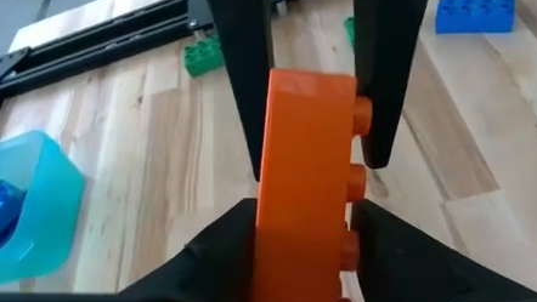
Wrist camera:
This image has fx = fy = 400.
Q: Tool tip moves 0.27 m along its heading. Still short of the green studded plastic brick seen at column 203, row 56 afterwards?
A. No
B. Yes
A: B.
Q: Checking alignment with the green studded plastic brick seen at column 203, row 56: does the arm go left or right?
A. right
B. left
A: B.
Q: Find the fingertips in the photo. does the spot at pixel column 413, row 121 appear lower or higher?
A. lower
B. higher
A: B.
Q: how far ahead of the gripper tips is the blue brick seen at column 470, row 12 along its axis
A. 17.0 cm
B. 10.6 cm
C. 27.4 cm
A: C.
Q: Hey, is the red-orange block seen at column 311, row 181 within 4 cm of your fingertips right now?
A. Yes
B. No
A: A.
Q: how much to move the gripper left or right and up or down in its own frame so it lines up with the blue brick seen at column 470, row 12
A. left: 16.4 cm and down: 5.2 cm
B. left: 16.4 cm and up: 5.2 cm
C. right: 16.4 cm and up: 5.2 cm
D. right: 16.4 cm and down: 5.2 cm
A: C.
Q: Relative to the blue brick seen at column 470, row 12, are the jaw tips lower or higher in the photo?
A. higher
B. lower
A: B.
